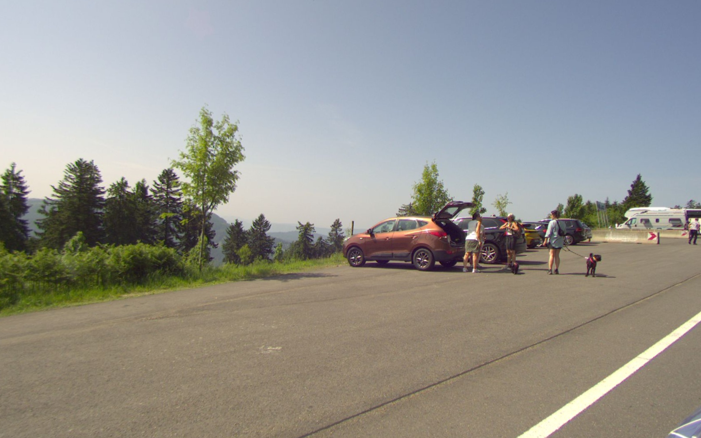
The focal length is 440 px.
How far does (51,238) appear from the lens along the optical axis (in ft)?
243

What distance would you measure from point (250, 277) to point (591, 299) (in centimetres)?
856

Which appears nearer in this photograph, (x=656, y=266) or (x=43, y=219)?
(x=656, y=266)

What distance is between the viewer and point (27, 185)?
7108cm

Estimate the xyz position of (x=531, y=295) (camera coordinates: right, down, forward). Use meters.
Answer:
(3.55, 1.43, 8.79)

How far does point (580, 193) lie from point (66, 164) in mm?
80262

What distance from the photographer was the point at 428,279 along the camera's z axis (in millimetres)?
11234

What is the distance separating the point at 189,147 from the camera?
12296 mm

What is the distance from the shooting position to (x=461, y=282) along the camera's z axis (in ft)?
34.6

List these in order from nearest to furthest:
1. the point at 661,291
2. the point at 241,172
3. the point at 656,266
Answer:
the point at 661,291 < the point at 241,172 < the point at 656,266

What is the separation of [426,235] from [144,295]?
7928mm

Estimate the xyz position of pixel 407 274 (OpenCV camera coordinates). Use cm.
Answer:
(157, 148, 1225)

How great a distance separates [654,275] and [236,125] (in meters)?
12.1

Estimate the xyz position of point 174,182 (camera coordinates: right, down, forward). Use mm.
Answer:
(-4901, -982, 12020)

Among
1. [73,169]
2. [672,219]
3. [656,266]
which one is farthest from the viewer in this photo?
[73,169]

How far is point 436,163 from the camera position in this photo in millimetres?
26253

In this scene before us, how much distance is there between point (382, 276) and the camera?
39.2 feet

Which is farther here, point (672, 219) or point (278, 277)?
point (672, 219)

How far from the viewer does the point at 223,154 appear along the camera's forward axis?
12.7 meters

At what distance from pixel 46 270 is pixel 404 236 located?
951 cm

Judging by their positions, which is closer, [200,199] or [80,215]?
[200,199]

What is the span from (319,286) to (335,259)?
7.51m

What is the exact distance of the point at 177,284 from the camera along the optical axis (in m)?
11.2
